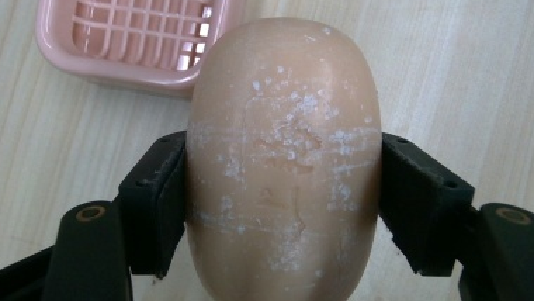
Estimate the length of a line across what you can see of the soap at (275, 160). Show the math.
True span ≈ 5.2 cm
Edge pixels: (187, 160), (380, 160)
Apparent span = 380 − 187 = 193 px
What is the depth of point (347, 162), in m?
0.076
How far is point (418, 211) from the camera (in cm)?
7.2
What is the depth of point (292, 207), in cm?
7.3
